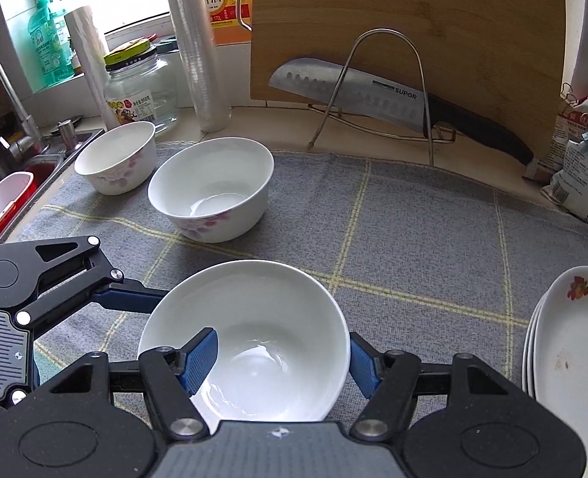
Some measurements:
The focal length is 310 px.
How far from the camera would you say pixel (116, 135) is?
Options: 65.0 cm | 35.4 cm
35.4 cm
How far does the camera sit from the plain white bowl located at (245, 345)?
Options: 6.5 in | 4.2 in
6.5 in
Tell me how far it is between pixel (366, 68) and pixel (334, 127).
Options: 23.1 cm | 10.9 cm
10.9 cm
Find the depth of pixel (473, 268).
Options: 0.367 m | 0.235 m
0.235 m
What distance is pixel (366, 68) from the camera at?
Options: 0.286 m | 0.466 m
0.286 m
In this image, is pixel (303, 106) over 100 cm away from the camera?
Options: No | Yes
No
